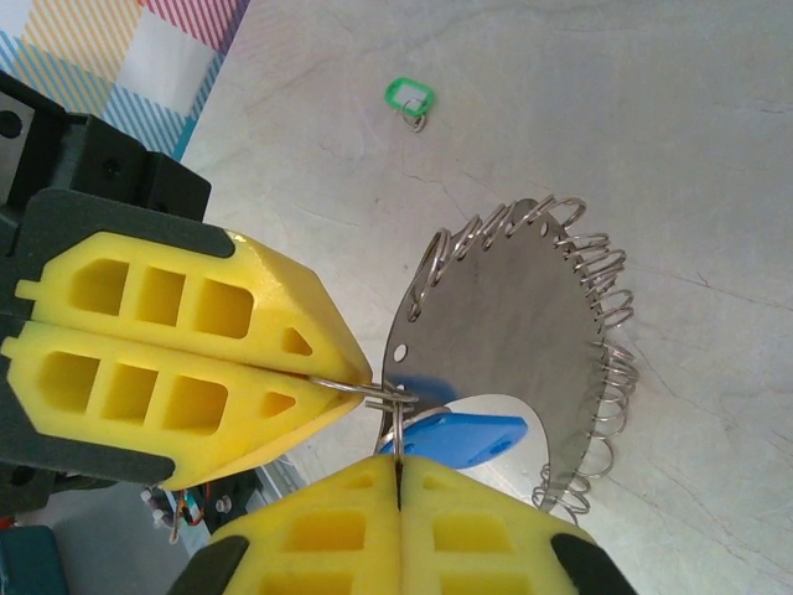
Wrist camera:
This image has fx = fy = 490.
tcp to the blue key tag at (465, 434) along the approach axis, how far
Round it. 3 centimetres
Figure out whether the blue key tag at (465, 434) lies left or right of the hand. right
